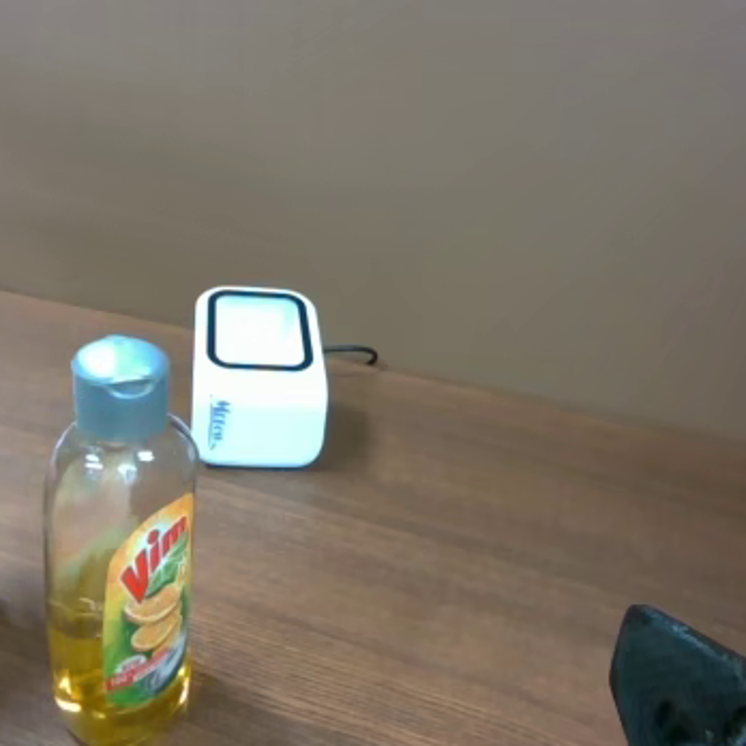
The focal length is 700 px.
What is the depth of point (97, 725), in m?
0.27
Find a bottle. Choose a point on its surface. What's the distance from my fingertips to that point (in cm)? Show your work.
Where the fingertips would meet: pixel (276, 639), depth ≈ 9.5 cm
Bottle: pixel (125, 459), depth ≈ 22.9 cm
Forward = object depth - fingertip depth = 22.9 - 9.5 = 13.4 cm
Right of the fingertips ≈ -5.0 cm
Down from the fingertips ≈ -1.0 cm
Total distance = sqrt(forward^2 + right^2 + down^2) = sqrt(13.4^2 + (-5.0)^2 + (-1.0)^2) = 14.3 cm
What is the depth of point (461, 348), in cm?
61.4
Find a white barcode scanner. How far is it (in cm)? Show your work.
Position in the image: (258, 419)
Opposite edges: (194, 377), (324, 377)
Size in pixels = 324 - 194 = 130 px
Actual size ≈ 8.7 cm
Distance from the camera = focal length * actual size / size in pixels = 700 * 8.7 / 130 = 46.8 cm
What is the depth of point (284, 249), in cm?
62.7
